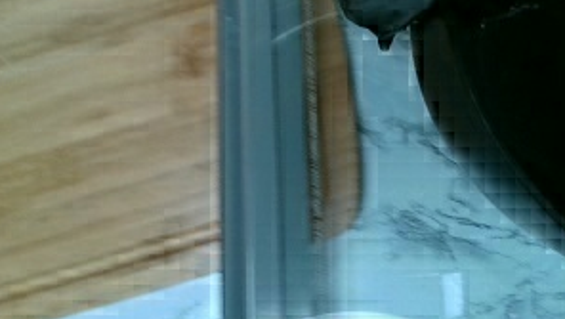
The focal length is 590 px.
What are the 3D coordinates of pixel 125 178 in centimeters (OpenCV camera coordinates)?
(-7.9, 1.0, 30.0)

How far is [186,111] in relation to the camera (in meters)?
0.300

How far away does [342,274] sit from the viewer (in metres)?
0.299

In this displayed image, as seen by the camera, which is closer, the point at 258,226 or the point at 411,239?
the point at 258,226

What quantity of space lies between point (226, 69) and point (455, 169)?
0.415 ft

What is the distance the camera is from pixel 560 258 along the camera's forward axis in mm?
287

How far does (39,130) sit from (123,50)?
0.059m

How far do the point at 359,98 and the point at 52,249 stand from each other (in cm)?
17.3

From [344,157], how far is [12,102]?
17.5cm

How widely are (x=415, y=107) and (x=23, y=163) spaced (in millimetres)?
203

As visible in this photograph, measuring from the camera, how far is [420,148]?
0.302m

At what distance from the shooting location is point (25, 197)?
1.000ft

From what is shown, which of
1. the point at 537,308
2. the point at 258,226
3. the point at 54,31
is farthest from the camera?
the point at 54,31

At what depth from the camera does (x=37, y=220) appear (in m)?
0.303

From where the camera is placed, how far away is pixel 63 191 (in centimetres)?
30.3

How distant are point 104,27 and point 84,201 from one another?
91 mm

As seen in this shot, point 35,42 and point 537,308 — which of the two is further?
point 35,42

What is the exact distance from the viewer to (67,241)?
30.0cm

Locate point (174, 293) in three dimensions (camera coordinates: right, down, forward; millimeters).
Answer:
(-54, 68, 303)

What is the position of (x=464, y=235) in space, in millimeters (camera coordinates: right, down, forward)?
(92, 38, 295)

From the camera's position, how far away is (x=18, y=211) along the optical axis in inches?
11.98

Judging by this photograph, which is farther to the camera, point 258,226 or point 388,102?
point 388,102

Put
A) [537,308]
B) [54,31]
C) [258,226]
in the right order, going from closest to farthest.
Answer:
[258,226] → [537,308] → [54,31]
